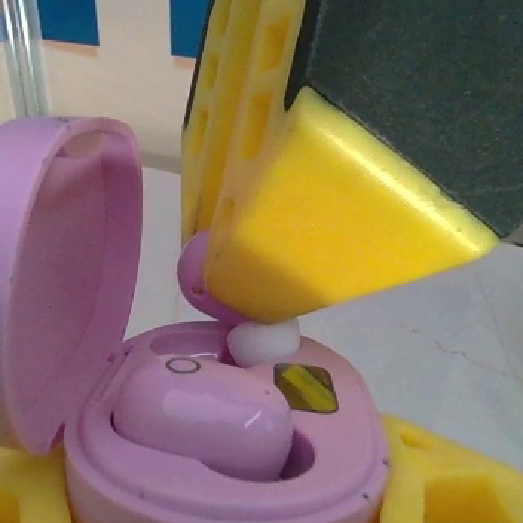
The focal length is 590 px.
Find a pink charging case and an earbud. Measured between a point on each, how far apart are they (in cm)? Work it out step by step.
Pink charging case: at (39, 244), depth ≈ 7.9 cm
Earbud: at (208, 410), depth ≈ 6.3 cm
Difference in the image plane ≈ 2.9 cm
Depth difference = 7.9 - 6.3 = 1.6 cm
Straight-line distance = sqrt(difference in the image plane^2 + depth difference^2) = sqrt(2.9^2 + 1.6^2) = 3.3 cm
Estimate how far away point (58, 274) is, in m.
0.085
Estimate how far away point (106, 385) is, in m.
0.075
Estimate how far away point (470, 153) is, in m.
0.073
